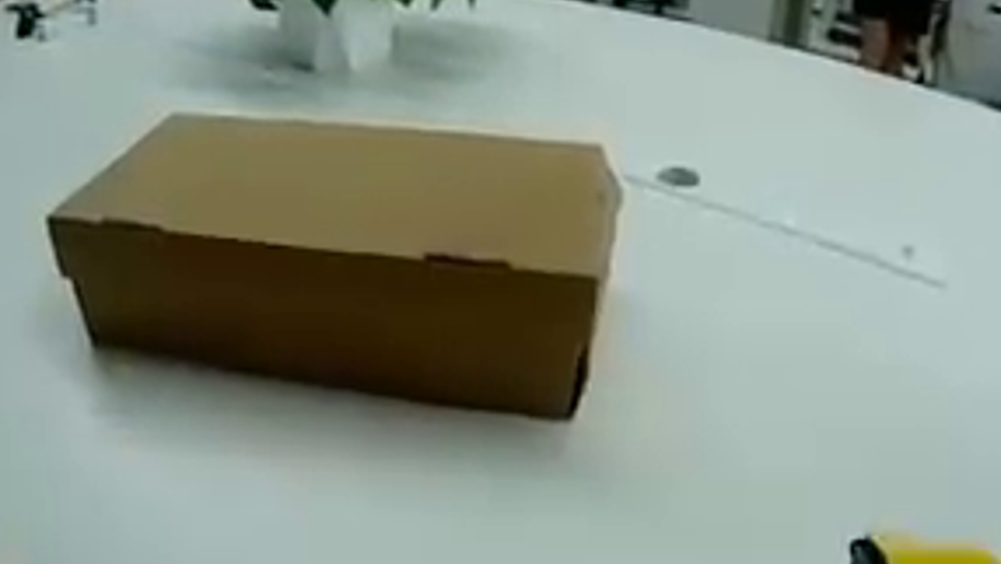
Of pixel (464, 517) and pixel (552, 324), pixel (552, 324) is higher.
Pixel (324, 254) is 3.4 in above the work surface.
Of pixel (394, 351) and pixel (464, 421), pixel (464, 421) is lower.
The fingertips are 6.2 in off the work surface.
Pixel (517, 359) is 1.5 in above the work surface.
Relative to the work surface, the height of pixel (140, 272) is 2.4 in.
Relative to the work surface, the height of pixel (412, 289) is 2.9 in.
